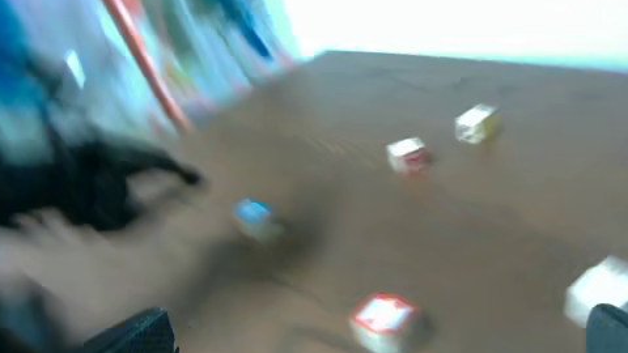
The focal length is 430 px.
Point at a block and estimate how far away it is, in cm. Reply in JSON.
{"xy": [476, 123], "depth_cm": 51.4}
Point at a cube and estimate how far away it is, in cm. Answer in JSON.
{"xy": [614, 284], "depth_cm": 27.6}
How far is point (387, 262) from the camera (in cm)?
40.4
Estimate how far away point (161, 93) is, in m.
1.322
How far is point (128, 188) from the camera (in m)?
0.343
